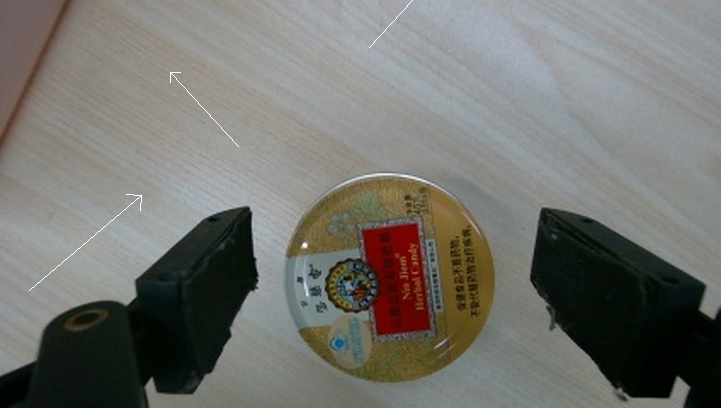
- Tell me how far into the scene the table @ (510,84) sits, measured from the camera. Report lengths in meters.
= 0.137
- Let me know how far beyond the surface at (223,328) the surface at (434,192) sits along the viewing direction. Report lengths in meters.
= 0.042
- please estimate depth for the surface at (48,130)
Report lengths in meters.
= 0.147
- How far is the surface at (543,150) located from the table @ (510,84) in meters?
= 0.028
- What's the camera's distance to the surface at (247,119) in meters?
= 0.143
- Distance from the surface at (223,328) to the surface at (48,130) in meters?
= 0.132
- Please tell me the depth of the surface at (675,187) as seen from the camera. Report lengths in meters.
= 0.137
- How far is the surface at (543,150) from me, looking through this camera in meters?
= 0.139
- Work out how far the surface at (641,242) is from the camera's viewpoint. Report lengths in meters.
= 0.140
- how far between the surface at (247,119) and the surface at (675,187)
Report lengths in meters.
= 0.164
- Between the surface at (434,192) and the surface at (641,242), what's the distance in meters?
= 0.088
